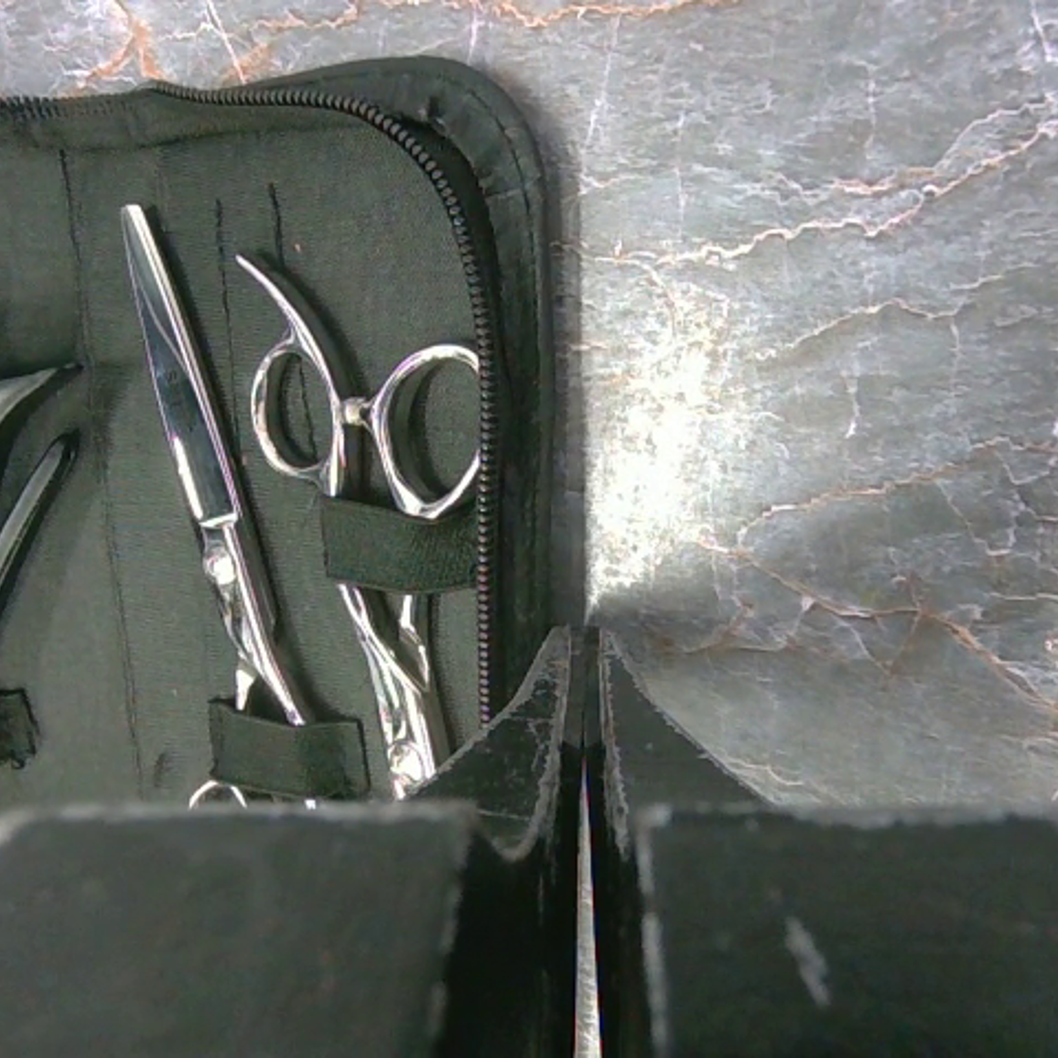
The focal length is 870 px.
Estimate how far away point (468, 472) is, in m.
0.151
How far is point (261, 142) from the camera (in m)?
0.158
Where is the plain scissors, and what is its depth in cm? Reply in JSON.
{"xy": [234, 563], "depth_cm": 17.3}
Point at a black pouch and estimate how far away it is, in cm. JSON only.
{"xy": [380, 181], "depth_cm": 15.0}
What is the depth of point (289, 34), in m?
0.155
